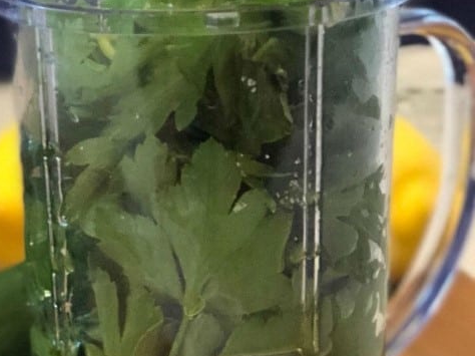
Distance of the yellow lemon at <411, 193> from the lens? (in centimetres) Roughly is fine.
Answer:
52 centimetres
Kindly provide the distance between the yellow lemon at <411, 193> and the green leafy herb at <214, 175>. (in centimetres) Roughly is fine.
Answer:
17 centimetres
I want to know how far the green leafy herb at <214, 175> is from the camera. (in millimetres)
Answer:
359 millimetres
